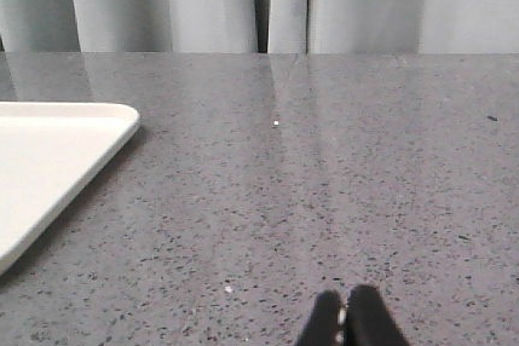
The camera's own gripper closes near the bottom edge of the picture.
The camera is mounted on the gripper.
[request] How far should the end effector advance along its axis to be level with the plate @ <22, 167>?
[reply] 0.245 m
[request] How far must I translate sideways so my jaws align with the plate @ <22, 167>?
[reply] 0.201 m to the left
